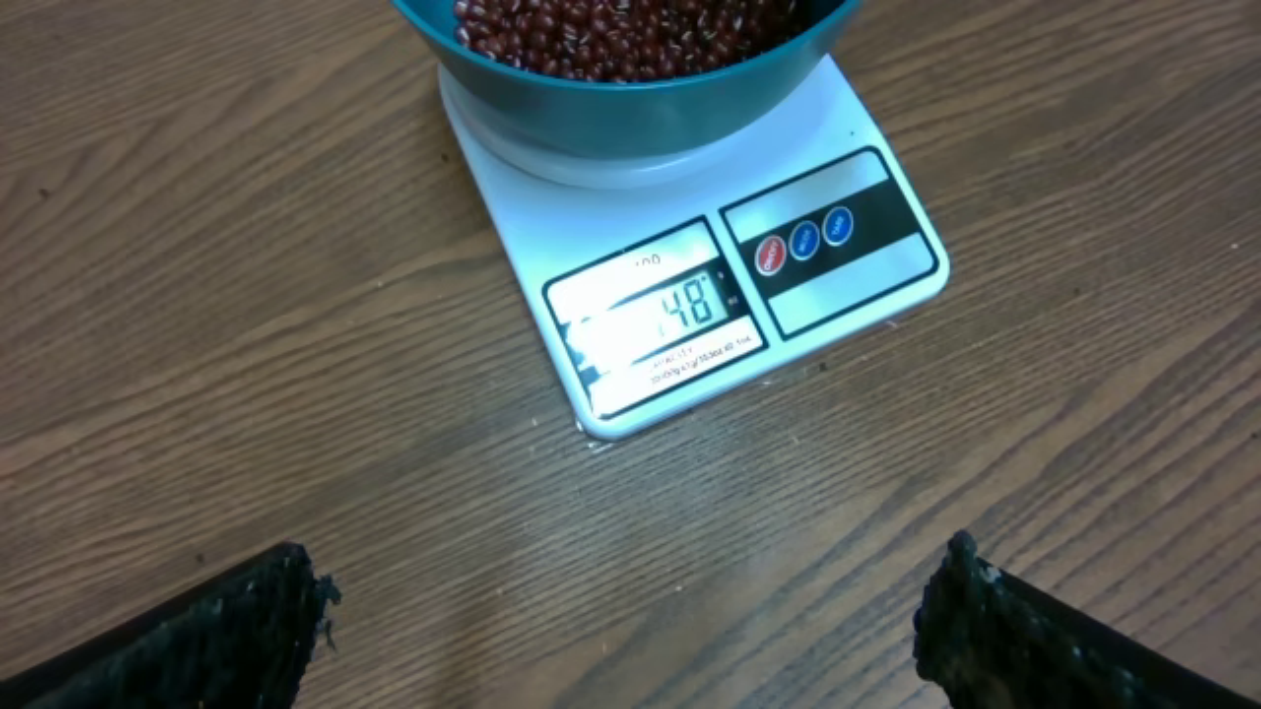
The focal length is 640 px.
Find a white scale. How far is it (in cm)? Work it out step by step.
Position in the image: (712, 257)
Edges: (512, 263), (864, 110)
Size in the image = √((864 - 512)² + (263 - 110)²) = 384 px
Real size ≈ 15.0 cm
Depth = focal length · real size / size in the image = 640 · 15.0 / 384 = 25.0 cm
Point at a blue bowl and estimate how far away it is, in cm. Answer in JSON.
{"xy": [659, 117], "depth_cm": 17.9}
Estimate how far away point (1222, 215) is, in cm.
25.8
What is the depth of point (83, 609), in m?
0.228
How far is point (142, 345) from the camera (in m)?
0.256
